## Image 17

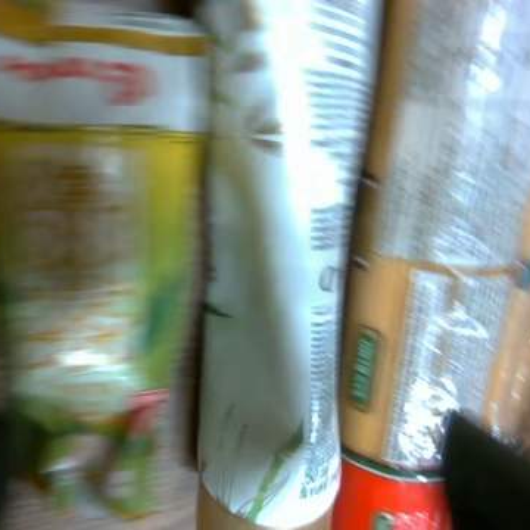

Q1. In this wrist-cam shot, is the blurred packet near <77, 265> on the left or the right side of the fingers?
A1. left

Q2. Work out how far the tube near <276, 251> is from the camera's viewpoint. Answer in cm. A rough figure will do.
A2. 12 centimeters

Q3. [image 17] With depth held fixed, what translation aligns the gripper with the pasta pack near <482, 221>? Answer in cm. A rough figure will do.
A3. right: 8 centimeters, up: 2 centimeters

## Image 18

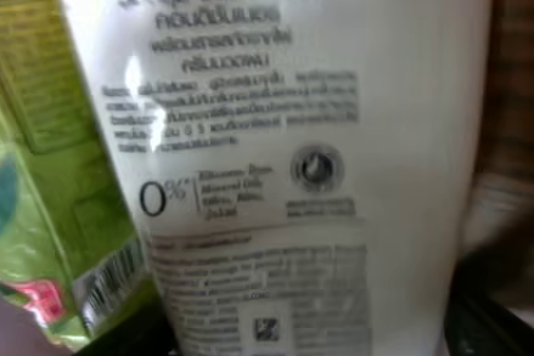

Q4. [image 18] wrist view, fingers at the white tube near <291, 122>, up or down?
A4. up

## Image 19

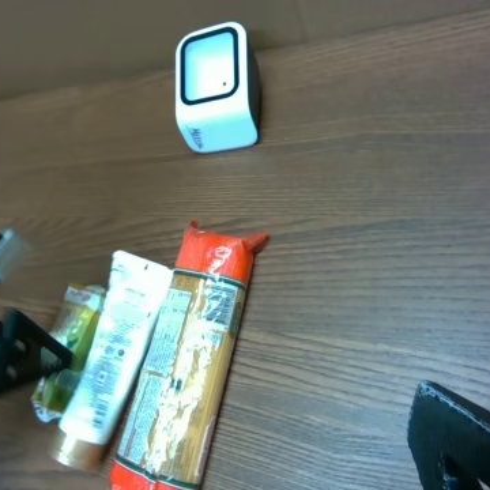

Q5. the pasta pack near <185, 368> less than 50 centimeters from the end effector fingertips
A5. yes

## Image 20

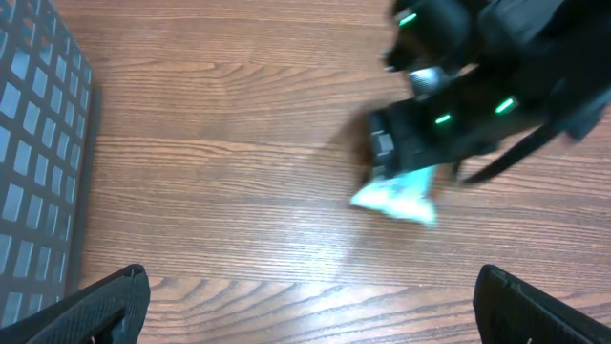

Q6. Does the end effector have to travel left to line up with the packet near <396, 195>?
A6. no

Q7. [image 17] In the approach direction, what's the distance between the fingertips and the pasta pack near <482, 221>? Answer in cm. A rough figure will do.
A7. 6 centimeters

